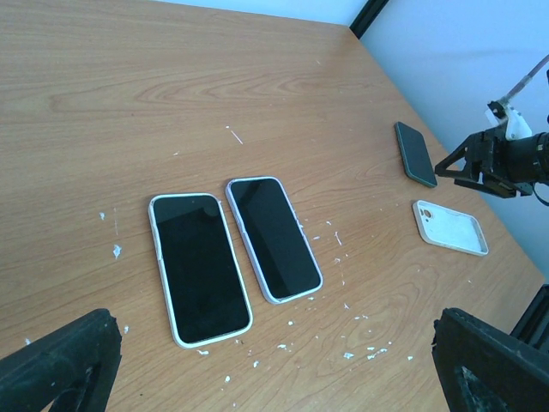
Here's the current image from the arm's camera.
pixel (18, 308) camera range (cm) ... 25.2
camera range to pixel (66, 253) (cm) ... 28.5
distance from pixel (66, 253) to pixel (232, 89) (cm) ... 32.3
